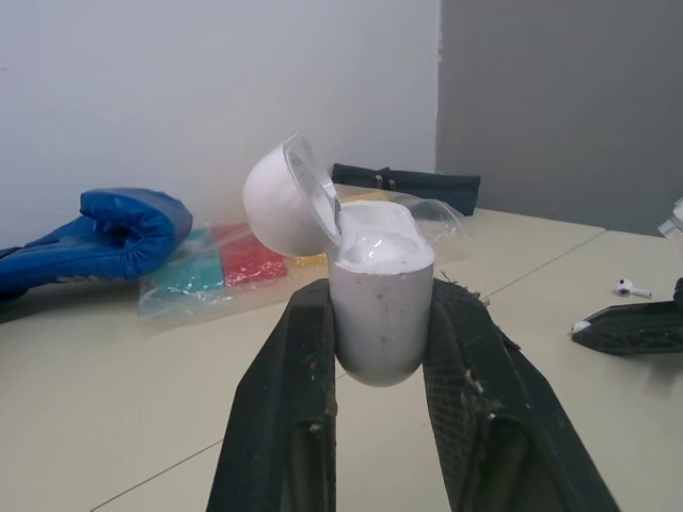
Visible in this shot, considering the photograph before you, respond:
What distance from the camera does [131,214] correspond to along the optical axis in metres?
0.431

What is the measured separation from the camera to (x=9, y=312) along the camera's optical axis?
1.294 ft

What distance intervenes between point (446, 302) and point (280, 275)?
1.230 feet

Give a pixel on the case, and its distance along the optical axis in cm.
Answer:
(380,309), 7.5 cm

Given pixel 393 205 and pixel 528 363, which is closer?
pixel 528 363

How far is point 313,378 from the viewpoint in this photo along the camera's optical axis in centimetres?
6.3

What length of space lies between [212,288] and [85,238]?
169mm

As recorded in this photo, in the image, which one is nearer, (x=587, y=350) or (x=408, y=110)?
(x=587, y=350)

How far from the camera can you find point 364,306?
0.247 feet

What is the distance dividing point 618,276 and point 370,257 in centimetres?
43.5

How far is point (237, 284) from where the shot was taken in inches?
16.69

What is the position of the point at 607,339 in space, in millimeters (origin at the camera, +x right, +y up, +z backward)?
(182, -56, -283)

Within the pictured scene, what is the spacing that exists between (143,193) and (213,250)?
0.349ft

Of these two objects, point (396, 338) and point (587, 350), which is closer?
point (396, 338)

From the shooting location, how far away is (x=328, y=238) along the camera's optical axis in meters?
0.076

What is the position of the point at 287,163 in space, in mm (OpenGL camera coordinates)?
(-10, 16, -72)

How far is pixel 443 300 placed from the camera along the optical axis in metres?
0.080

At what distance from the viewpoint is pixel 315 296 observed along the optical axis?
0.276 ft
